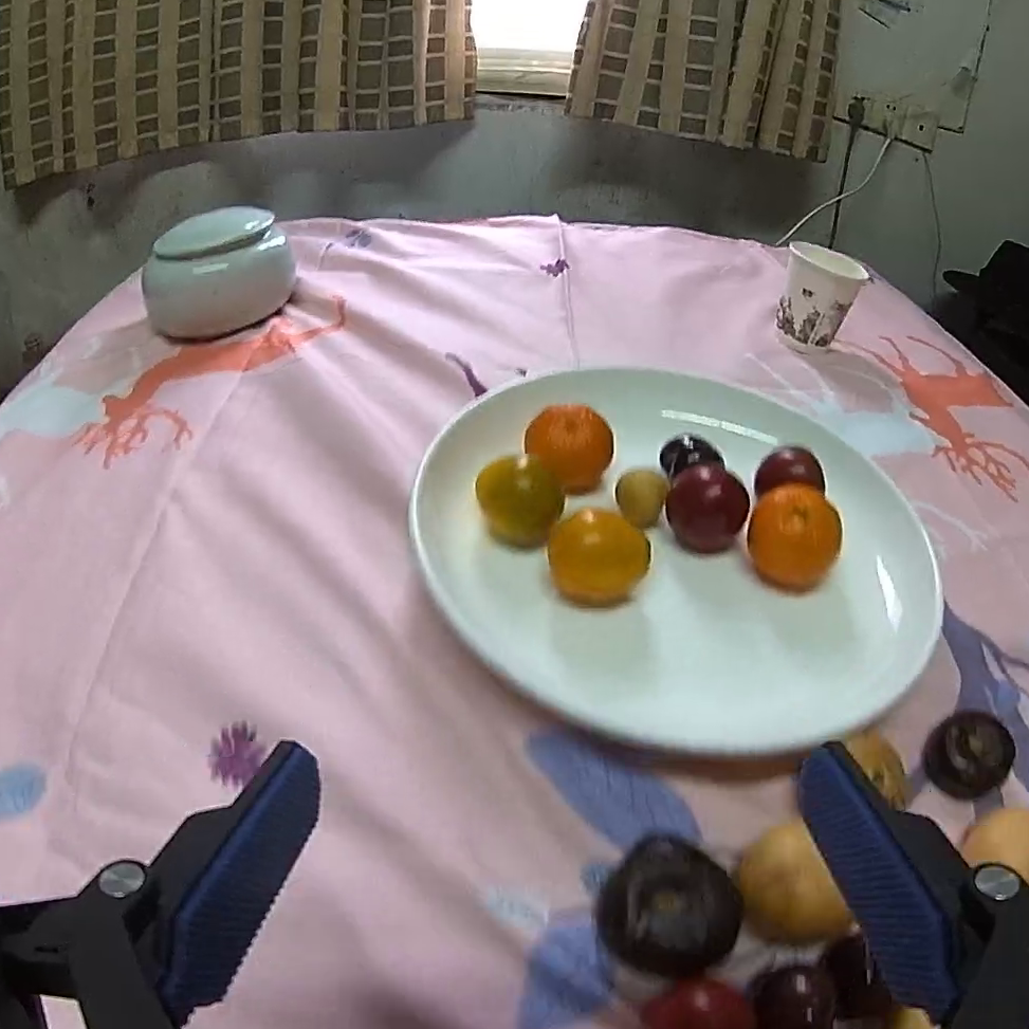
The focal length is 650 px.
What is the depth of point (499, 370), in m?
0.43
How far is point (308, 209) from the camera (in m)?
1.01
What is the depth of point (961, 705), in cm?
25.9
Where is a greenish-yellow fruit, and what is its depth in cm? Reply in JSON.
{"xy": [518, 499], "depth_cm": 28.2}
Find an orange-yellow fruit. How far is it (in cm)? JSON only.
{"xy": [598, 554], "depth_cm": 26.7}
